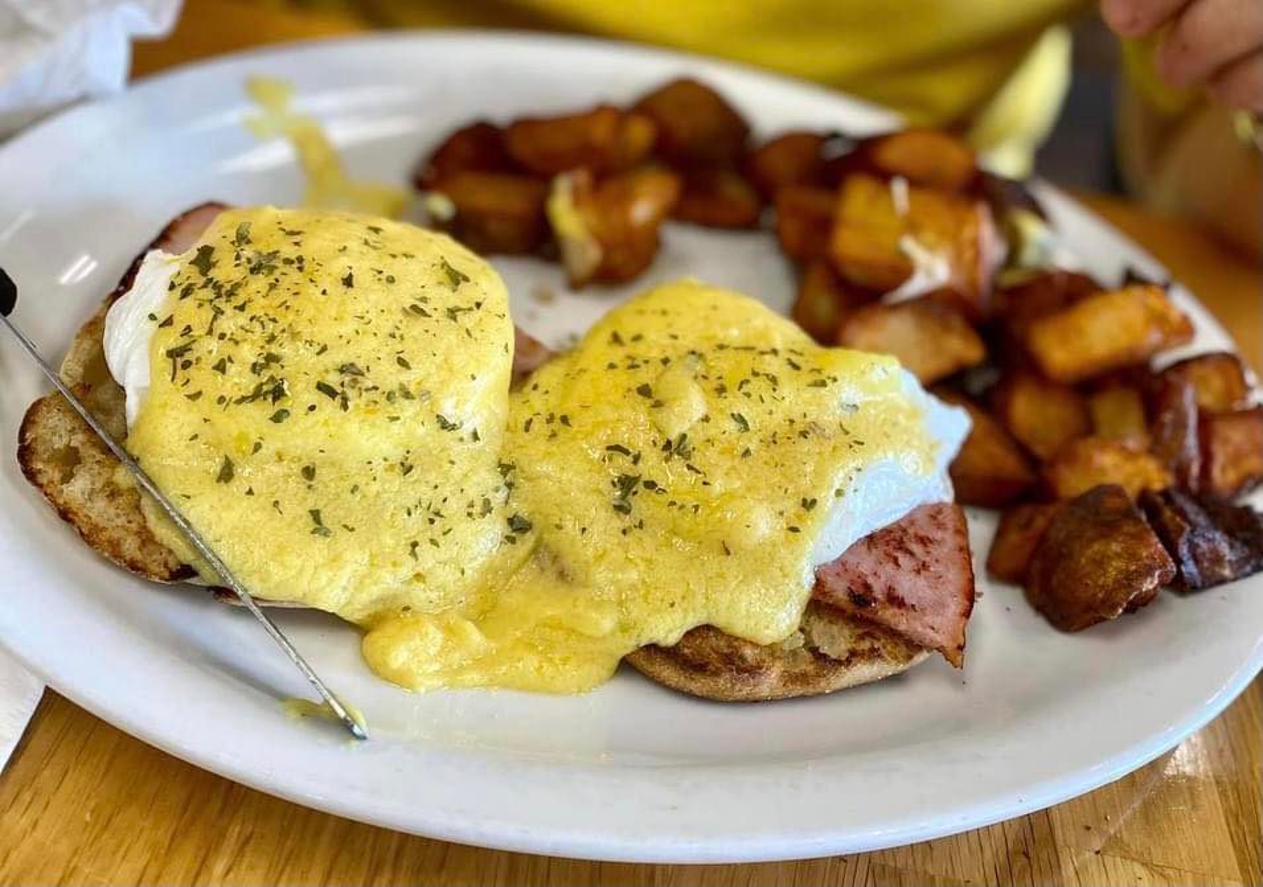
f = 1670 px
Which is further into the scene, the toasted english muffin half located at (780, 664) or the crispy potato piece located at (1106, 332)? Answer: The crispy potato piece is farther.
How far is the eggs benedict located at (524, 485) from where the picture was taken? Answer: It's about 14 inches away.
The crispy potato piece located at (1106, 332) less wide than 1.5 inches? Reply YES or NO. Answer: YES.
